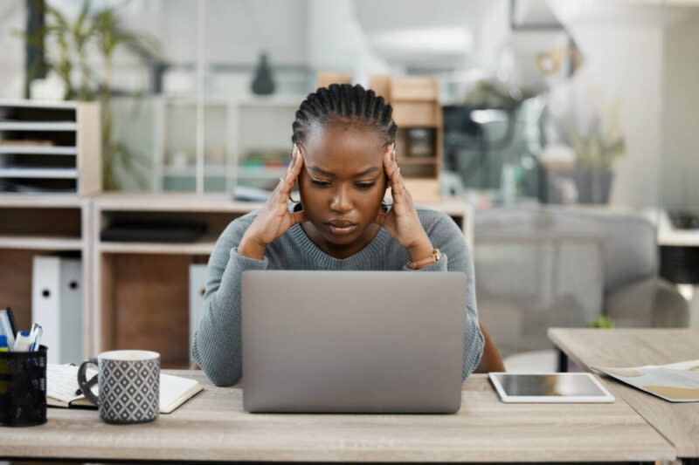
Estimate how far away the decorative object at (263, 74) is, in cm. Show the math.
Edges: (260, 53), (268, 95)
Actual size ≈ 21.5 cm
Size in the image = sqrt((268 - 260)^2 + (95 - 53)^2) = 43 px
Focal length ≈ 820 px
Depth = focal length * actual size / size in the image = 820 * 21.5 / 43 = 410.0 cm
